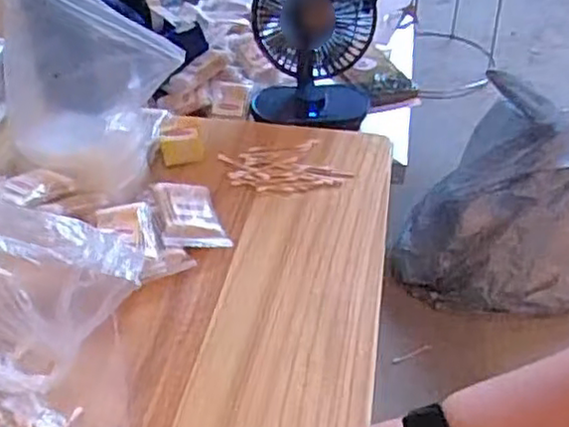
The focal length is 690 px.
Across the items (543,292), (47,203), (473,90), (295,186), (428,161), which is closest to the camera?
(47,203)

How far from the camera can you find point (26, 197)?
61.4cm

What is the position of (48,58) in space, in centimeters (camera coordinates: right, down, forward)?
(-23.8, -15.6, 67.4)

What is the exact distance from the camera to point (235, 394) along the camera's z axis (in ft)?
1.77

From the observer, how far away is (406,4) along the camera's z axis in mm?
1133

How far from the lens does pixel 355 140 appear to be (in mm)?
789

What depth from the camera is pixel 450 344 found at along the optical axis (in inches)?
47.27

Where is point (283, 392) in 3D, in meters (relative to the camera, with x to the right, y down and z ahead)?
(-0.002, 0.139, 0.547)

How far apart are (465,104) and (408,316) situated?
0.72m

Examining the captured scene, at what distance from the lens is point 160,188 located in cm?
68.5

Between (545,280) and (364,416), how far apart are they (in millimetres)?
787

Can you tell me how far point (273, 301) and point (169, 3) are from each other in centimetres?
75.7

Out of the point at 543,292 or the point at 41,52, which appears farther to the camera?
the point at 543,292

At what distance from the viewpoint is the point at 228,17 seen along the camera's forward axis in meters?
1.07

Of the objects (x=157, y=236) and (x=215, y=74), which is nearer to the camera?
(x=157, y=236)

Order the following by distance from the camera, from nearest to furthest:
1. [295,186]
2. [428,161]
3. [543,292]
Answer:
1. [295,186]
2. [543,292]
3. [428,161]

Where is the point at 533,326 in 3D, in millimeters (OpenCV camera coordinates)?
(424, 190, 1207)

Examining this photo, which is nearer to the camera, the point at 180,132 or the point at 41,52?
the point at 41,52

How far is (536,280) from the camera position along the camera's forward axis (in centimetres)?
120.8

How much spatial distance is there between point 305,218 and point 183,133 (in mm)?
171

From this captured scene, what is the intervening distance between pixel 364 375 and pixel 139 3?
623mm

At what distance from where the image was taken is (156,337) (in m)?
0.58

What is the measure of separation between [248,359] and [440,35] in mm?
1659
